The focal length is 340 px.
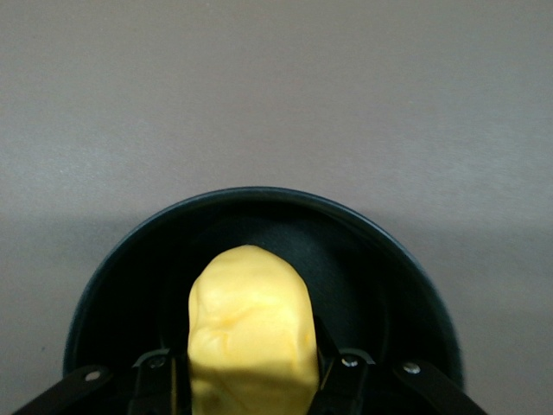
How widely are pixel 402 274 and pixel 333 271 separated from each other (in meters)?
0.048

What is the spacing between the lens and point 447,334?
0.138 m

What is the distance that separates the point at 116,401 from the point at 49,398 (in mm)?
18

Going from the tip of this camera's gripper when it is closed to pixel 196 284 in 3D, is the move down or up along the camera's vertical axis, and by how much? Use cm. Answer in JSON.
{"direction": "up", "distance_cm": 2.7}

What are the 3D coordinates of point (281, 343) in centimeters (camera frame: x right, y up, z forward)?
(0.1, -5.4, 13.4)

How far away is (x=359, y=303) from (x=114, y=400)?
0.476 ft

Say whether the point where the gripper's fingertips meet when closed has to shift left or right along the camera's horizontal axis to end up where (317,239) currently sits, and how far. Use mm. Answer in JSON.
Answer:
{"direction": "right", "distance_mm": 37}

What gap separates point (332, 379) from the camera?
102mm

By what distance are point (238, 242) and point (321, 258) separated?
2.23 inches

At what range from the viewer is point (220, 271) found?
0.145 metres

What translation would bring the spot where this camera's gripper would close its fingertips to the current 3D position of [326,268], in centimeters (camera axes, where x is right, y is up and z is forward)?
(4.1, 2.2, 4.7)

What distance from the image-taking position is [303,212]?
0.221m

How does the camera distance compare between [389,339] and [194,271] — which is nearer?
[389,339]

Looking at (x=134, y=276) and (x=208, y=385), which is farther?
(x=134, y=276)

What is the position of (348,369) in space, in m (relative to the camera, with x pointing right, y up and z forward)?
(0.023, -0.053, 0.109)

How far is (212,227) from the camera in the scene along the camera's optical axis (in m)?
0.214

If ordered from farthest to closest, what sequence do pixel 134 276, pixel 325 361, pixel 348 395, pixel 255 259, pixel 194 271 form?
pixel 194 271, pixel 134 276, pixel 255 259, pixel 325 361, pixel 348 395

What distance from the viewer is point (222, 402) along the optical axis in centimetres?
12.6

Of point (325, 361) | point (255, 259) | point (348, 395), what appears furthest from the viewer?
point (255, 259)

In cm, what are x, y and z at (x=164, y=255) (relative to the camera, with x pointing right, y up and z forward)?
(-6.9, -2.8, 20.1)

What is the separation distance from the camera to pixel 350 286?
8.16 inches

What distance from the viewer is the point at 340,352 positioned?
12.0 centimetres

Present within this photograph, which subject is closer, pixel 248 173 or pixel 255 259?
pixel 255 259

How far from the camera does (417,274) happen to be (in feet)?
0.538

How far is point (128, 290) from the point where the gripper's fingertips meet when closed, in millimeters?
77

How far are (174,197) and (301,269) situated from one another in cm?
9.7

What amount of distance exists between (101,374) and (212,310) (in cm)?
4.4
